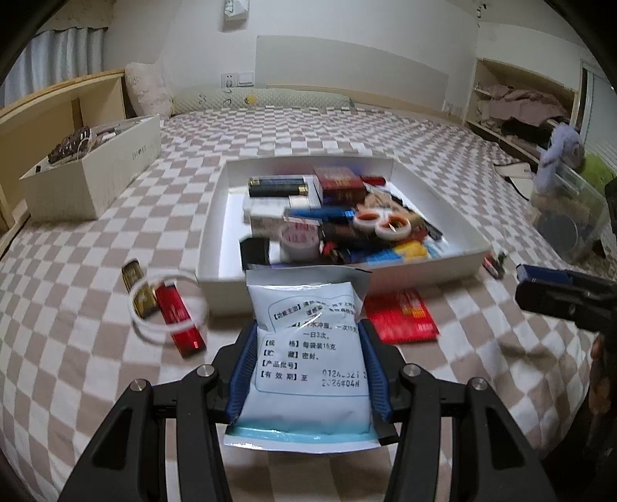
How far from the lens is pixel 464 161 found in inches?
24.56

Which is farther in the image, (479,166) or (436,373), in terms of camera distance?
(479,166)

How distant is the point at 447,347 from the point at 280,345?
0.546 feet

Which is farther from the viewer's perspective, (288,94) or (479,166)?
(288,94)

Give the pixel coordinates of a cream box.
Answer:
[93,174]

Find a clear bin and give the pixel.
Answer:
(567, 216)

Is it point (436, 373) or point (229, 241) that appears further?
point (229, 241)

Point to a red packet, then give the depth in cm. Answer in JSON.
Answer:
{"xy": [401, 315], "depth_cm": 20.1}

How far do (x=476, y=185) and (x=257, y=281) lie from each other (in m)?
0.641

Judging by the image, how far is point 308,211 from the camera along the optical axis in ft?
0.929

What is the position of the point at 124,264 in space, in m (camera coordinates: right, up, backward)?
(-0.215, 0.001, -0.220)

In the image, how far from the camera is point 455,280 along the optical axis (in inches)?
9.50

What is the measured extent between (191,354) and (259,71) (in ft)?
4.179

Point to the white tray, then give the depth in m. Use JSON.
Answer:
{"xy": [216, 239], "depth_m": 0.250}

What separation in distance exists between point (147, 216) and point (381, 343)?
14.17 inches

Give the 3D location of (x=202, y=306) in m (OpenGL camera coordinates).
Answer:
(-0.095, -0.037, -0.201)

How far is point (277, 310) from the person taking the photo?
109 mm

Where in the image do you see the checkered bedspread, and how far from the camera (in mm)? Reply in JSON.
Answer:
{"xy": [347, 131], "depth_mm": 664}

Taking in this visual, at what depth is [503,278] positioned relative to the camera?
9.72 inches

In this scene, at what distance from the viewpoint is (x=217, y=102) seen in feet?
2.798

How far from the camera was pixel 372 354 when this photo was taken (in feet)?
0.286

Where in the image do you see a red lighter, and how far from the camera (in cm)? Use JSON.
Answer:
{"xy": [178, 317], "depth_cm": 17.7}

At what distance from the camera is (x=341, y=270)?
4.87 inches
